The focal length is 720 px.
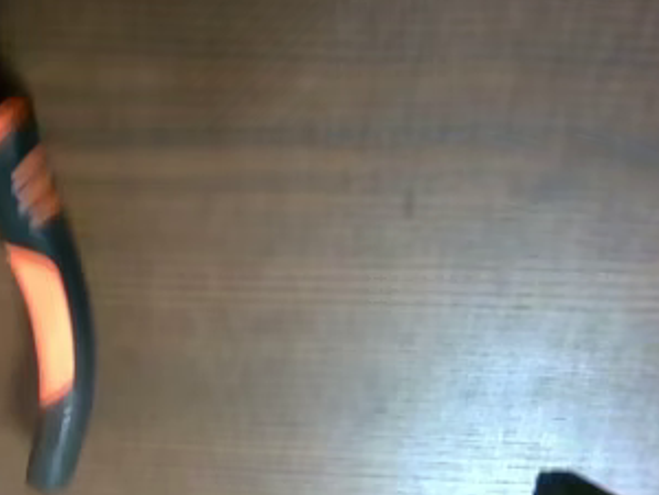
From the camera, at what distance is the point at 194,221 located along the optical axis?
161mm

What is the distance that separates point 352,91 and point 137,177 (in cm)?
5.1

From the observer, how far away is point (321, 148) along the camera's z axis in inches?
6.28

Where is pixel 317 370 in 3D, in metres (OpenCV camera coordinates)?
(-0.004, 0.030, 0.177)

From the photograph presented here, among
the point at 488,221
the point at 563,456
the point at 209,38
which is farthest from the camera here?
the point at 563,456

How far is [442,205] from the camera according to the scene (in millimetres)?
168

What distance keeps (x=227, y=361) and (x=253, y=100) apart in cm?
6.3

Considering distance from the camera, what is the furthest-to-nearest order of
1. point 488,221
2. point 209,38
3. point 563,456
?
point 563,456
point 488,221
point 209,38

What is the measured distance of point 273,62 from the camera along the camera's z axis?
15.2 centimetres

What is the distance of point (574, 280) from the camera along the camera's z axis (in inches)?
6.99

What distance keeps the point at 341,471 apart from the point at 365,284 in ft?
0.170

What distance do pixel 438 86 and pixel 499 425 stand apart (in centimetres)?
8.5

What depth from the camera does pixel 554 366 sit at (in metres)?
0.184

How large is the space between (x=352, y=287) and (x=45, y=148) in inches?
3.05

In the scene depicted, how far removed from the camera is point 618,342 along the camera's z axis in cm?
18.4

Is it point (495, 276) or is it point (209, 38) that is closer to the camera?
point (209, 38)

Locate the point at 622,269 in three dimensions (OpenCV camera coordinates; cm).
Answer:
(6.5, 0.5, 17.8)

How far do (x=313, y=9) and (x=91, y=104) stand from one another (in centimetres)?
5.1

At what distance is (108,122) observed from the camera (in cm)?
15.1

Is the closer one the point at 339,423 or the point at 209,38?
the point at 209,38

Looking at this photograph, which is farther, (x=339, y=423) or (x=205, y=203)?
(x=339, y=423)

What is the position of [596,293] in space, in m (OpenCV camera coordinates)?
(0.060, 0.011, 0.179)

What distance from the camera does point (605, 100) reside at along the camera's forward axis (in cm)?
16.5
